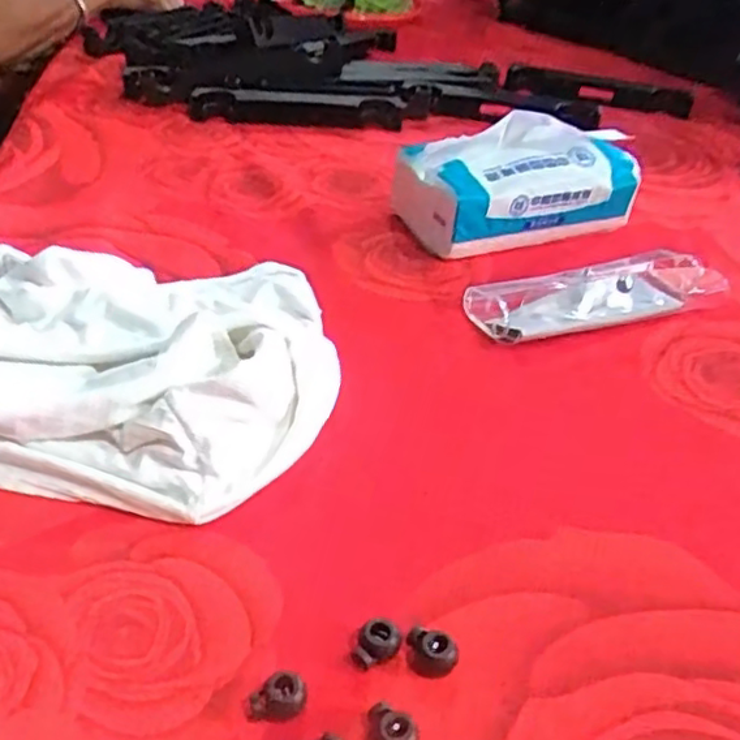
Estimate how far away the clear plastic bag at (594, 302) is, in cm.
47.4
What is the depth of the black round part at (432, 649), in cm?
27.8
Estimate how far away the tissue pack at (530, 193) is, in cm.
54.9
